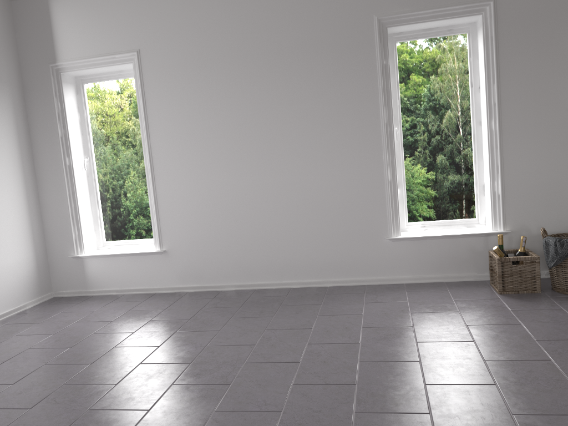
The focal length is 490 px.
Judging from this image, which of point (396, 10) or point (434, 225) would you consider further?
point (434, 225)

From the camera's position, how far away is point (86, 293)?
447 cm

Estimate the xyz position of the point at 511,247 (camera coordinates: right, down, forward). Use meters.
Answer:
(1.73, 0.26, 3.75)

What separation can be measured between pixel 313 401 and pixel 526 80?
2.83 m

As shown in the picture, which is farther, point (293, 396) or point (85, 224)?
point (85, 224)

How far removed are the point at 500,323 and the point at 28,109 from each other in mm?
4147

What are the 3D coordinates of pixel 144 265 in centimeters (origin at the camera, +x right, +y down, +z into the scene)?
(-123, 46, 434)

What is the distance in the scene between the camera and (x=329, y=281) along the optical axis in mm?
4034

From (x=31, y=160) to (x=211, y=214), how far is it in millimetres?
1724

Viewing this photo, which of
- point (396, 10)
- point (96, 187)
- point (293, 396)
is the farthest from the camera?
point (96, 187)

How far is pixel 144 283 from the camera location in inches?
172

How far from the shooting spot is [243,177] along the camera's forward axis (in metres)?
4.08

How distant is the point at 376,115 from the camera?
3.82m

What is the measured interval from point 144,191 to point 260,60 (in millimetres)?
1618

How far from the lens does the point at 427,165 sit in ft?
13.3

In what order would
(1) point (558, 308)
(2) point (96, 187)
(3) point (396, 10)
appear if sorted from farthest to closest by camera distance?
(2) point (96, 187) > (3) point (396, 10) > (1) point (558, 308)

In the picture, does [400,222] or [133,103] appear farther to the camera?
[133,103]

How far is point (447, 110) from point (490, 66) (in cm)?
47

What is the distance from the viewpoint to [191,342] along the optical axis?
119 inches

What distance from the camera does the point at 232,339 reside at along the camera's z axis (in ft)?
9.88

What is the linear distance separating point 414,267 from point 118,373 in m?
2.34

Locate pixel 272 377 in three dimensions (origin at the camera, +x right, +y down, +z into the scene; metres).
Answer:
(-0.06, 0.81, 2.43)

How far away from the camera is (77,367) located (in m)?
2.78
